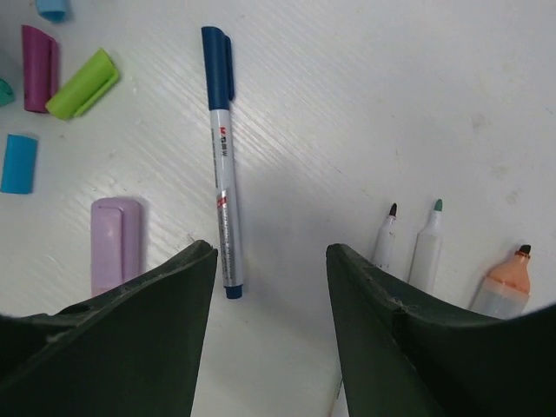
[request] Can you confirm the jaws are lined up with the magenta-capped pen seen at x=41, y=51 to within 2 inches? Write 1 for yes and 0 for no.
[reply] 0
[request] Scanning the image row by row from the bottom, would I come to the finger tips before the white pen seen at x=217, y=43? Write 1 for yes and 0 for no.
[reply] 1
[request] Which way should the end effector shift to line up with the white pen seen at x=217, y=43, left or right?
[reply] left
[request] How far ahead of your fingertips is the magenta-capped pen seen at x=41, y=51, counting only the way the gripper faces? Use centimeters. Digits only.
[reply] 8.6
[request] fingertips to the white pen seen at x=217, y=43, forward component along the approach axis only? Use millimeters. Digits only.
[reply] 90
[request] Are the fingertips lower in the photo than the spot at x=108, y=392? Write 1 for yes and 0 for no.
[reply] 0
